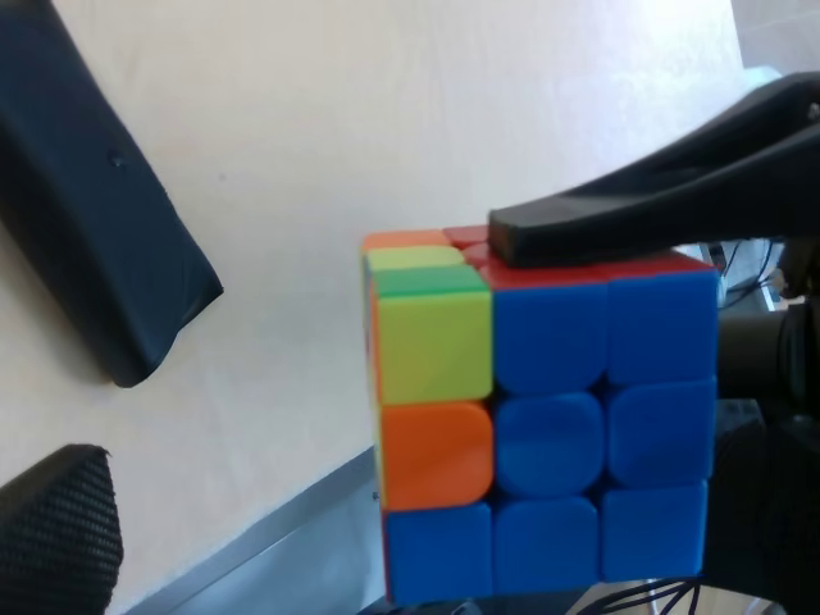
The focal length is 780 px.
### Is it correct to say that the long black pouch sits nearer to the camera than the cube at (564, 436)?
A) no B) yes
A) no

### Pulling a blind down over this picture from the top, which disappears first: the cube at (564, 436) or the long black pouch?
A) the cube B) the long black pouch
B) the long black pouch

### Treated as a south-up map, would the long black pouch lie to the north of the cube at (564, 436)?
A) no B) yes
A) no

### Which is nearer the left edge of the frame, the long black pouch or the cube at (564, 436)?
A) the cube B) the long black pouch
B) the long black pouch

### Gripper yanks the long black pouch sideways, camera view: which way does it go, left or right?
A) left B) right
B) right

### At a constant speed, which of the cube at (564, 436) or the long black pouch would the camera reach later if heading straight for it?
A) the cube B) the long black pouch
B) the long black pouch

